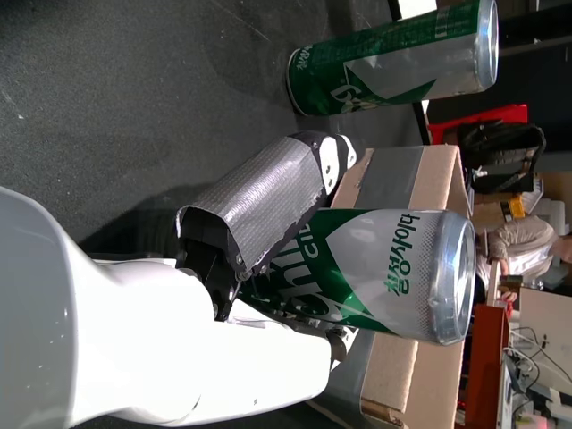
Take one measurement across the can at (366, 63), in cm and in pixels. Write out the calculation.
Actual span ≈ 13.1 cm
Opposite edges: (287, 76), (497, 42)
Apparent span = √((497 - 287)² + (76 - 42)²) = 213 px
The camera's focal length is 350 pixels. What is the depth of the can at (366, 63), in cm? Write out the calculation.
Depth = focal length · actual span / apparent span = 350 · 13.1 / 213 = 21.5 cm
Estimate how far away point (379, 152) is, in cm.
32.5
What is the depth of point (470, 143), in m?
1.679
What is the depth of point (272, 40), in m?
0.242
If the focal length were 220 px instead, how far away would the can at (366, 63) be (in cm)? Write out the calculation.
Depth = focal length · actual span / apparent span = 220 · 13.1 / 213 = 13.5 cm
